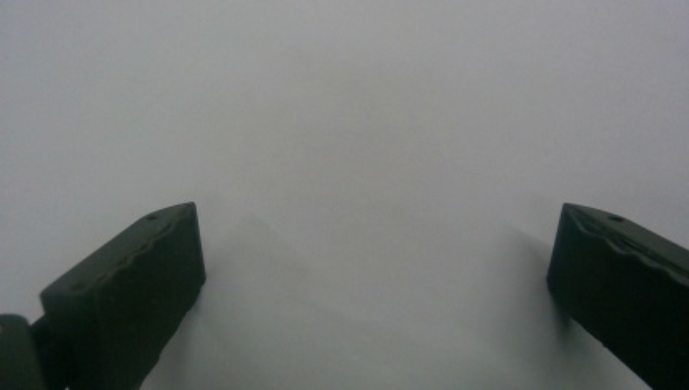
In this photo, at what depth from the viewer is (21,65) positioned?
0.129 m

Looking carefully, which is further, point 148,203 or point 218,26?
point 218,26

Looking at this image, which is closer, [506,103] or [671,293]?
[671,293]

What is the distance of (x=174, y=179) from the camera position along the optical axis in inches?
4.29

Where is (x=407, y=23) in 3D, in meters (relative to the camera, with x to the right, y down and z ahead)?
(0.025, -0.068, 0.139)

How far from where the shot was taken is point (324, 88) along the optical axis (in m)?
0.125

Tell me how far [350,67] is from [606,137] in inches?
3.53

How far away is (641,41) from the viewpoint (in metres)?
0.135

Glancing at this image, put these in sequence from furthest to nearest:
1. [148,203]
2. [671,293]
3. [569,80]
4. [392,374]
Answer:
[569,80], [148,203], [392,374], [671,293]

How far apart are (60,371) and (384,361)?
0.064m

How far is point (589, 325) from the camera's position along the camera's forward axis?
7.4cm

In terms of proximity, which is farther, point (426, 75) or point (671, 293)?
point (426, 75)

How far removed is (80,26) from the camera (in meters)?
0.139

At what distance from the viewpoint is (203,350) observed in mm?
88

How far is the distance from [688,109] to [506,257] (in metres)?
0.088

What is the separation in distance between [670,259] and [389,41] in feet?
0.358

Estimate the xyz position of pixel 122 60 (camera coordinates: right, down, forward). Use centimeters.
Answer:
(-8.2, -5.0, 13.0)

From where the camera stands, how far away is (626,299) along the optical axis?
6.5 centimetres

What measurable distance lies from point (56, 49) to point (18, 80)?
0.057 feet

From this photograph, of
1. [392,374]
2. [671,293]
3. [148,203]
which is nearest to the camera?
[671,293]

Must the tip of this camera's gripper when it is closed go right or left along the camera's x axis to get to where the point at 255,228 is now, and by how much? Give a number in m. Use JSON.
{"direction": "left", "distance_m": 0.034}

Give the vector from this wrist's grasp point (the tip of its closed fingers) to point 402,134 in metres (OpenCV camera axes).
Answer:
(0.010, -0.026, 0.004)

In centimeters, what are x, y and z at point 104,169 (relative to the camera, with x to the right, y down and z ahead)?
(-7.5, -0.8, 11.0)

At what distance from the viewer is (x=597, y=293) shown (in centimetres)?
7.1

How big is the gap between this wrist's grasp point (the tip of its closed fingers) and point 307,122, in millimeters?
37

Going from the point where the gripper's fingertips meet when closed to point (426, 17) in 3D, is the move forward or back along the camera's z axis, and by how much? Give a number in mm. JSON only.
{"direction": "forward", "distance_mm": 29}

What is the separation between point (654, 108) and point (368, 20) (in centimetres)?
10.7
